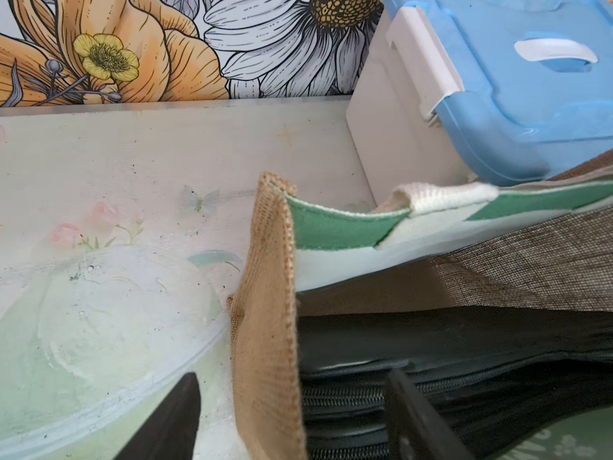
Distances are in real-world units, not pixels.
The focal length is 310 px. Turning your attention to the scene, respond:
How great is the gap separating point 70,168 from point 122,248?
4.13 inches

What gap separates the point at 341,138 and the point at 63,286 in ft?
1.163

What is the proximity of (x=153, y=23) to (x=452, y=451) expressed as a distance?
400 mm

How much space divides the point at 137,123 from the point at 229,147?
0.109 meters

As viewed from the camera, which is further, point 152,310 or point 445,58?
point 152,310

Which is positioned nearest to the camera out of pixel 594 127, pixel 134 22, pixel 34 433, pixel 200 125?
pixel 34 433

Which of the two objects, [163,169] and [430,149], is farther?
[163,169]

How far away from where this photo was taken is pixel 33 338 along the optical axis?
0.254m

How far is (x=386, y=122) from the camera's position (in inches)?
13.78

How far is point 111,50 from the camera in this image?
32.4cm

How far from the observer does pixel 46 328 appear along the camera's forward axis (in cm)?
25.9

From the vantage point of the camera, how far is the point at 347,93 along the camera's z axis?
0.485 m

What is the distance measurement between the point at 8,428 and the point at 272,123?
0.373 meters

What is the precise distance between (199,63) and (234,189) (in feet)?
0.508

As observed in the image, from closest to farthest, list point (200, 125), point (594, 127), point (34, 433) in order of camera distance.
point (34, 433) < point (594, 127) < point (200, 125)

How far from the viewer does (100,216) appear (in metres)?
0.305

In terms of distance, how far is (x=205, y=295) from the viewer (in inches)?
11.98

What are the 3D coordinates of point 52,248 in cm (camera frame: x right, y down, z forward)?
(-23.9, 1.6, 28.2)

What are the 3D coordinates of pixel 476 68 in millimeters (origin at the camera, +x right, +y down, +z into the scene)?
(147, -131, 267)

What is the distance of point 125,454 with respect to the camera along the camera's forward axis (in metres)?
0.066

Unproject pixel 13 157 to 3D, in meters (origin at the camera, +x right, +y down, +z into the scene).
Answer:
(-0.301, -0.070, 0.304)

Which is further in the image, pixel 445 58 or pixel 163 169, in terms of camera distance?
pixel 163 169

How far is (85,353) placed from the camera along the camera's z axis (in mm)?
260
